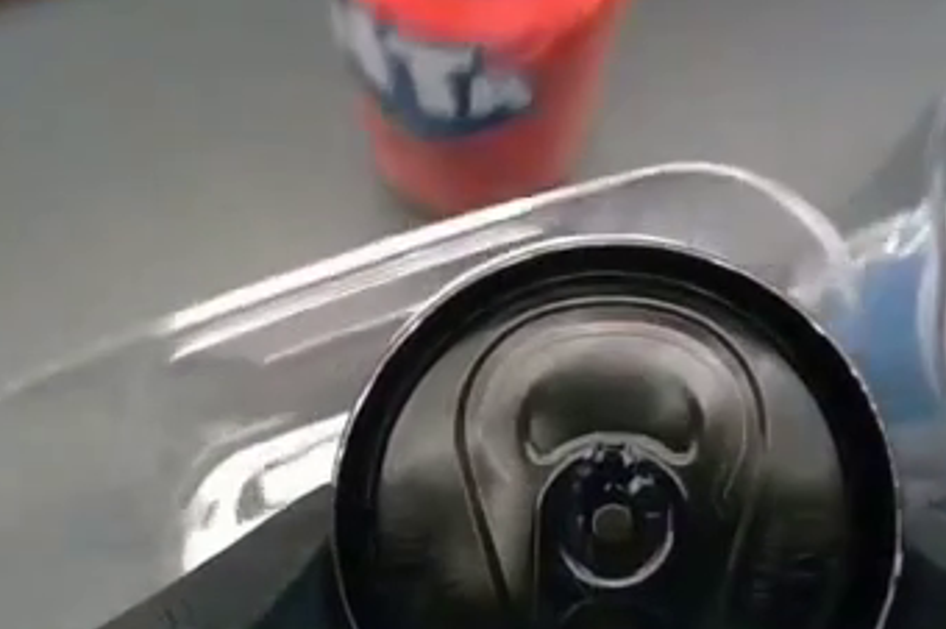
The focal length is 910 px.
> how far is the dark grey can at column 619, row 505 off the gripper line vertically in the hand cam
up by 1.3 centimetres
